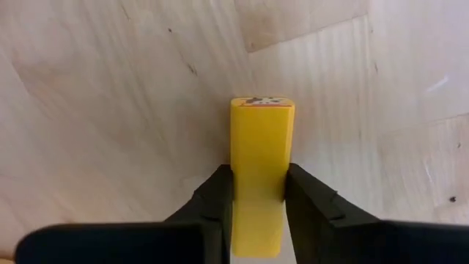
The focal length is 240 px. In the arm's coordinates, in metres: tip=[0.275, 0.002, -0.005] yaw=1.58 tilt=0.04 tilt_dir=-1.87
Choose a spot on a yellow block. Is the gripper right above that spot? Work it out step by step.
Yellow block: pixel (261, 147)
Where the gripper would land: (259, 173)
Error right in the image ≈ -0.001 m
Error up in the image ≈ 0.019 m
Image right, in the arm's axes = (cos(yaw), sin(yaw)) = (cos(1.58), sin(1.58)) = (-0.009, 1.000)
Image up, in the arm's axes = (-sin(yaw), cos(yaw)) = (-1.000, -0.009)
Move = error right × image right + error up × image up = -0.001 × (-0.009, 1.000) + 0.019 × (-1.000, -0.009) = (-0.019, -0.001) m
Goal = tip + move = (0.275, 0.002) + (-0.019, -0.001) = (0.256, 0.001) m
Length of the move = √((-0.019)² + (-0.001)²) = 0.019 m
Lined up (within 0.02 m)? 0.019 < 0.02, so yes
